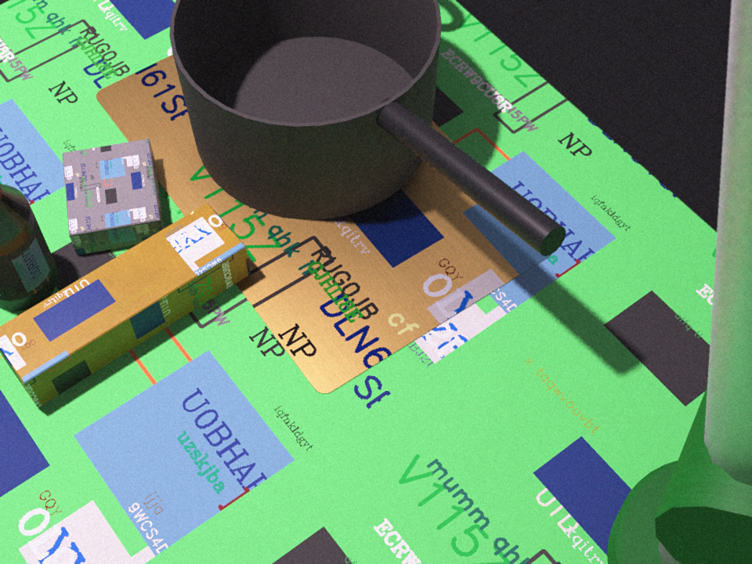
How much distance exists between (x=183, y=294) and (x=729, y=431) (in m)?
0.419

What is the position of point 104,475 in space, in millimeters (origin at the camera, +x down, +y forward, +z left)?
(131, 771, 184)

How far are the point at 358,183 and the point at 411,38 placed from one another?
0.481 feet

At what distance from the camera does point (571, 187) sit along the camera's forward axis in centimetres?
90.1

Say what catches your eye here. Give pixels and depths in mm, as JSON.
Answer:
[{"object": "box", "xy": [112, 196], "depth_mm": 862}]

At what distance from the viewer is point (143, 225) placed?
2.798 ft

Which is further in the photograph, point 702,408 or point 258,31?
point 258,31

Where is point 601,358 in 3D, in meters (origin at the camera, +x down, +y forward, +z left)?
(0.055, 0.819, -0.162)

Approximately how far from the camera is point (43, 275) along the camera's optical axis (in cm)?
82.8

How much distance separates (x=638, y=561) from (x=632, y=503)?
0.038 metres

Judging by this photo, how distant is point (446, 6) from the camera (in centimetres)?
100.8

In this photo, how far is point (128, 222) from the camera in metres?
0.849

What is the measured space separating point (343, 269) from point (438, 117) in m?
0.167

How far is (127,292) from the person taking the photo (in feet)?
2.634

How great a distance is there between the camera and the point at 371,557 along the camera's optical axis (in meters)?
0.741

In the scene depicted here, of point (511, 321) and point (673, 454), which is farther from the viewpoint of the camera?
point (511, 321)

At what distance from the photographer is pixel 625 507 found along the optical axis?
0.723 metres

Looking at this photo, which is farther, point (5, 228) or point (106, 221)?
point (106, 221)
